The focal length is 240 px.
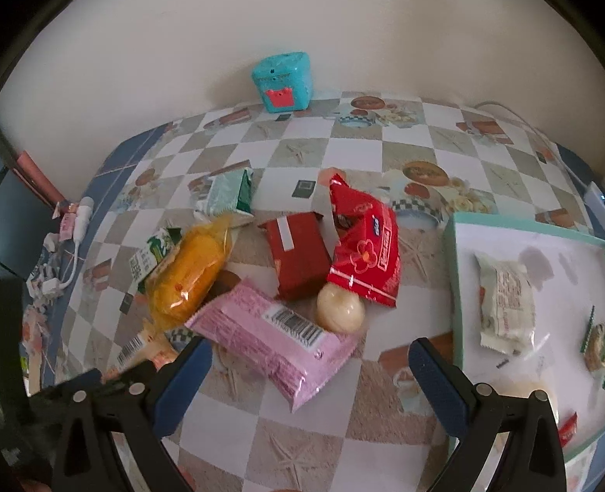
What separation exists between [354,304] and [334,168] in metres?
0.165

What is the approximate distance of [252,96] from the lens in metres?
0.395

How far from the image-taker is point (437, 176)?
22.5cm

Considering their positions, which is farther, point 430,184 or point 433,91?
point 433,91

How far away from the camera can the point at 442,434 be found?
0.110 metres

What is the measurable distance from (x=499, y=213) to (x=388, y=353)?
19.0cm

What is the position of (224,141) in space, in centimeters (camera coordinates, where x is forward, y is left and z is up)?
(33.7, 12.2, 16.7)

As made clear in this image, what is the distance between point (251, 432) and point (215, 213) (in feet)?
0.643

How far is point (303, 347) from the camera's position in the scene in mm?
136

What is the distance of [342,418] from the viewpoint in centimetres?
13.4

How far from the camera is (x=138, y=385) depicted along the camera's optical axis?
5.9 cm

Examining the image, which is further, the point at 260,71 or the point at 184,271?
the point at 260,71

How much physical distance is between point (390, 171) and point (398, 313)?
0.153 metres

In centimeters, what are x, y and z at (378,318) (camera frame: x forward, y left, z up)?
(16.7, -5.8, -5.4)

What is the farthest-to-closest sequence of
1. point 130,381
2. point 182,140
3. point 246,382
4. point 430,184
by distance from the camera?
point 182,140 > point 430,184 > point 246,382 > point 130,381

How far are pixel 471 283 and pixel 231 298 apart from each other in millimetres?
190

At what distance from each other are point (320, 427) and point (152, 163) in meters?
0.478

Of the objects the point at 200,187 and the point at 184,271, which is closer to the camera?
the point at 184,271

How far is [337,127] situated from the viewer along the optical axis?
297mm

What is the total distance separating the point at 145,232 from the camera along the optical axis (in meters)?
0.272

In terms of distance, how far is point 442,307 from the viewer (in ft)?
0.525

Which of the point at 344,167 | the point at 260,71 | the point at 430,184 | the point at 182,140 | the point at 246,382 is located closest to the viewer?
the point at 246,382

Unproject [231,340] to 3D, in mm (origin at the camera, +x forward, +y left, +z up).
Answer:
(143, 47, -61)
